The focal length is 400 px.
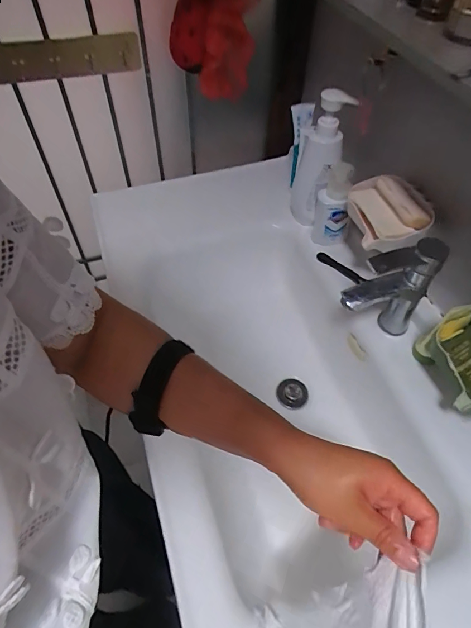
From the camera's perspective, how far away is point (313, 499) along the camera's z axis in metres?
0.310

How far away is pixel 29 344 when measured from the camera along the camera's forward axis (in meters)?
0.262

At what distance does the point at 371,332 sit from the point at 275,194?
35.3 centimetres

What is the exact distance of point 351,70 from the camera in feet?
1.914

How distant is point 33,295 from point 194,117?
63.0cm

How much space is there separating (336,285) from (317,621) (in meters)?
0.504

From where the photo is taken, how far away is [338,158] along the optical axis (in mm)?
659

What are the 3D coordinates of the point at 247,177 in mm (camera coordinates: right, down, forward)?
(27, -307, 897)

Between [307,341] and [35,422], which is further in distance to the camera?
[307,341]

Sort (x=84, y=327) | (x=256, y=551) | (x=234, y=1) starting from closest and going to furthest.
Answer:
(x=84, y=327) < (x=256, y=551) < (x=234, y=1)

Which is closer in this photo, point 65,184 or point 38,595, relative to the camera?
point 38,595

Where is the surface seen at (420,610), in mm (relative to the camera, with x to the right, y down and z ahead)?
(125, 199, 274)

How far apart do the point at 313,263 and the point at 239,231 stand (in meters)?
0.201

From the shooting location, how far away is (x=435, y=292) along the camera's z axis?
0.637m

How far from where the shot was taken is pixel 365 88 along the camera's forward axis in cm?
59.6

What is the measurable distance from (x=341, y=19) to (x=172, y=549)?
0.682m

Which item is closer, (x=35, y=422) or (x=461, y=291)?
(x=35, y=422)

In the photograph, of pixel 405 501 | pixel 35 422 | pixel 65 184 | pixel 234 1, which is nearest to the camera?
pixel 35 422

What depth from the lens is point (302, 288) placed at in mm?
784

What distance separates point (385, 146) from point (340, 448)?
22.46 inches

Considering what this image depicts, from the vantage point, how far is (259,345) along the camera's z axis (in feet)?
2.725

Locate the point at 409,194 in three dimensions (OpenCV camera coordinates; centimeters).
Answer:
(26.1, -17.8, 59.6)

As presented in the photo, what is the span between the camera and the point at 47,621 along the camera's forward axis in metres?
0.288
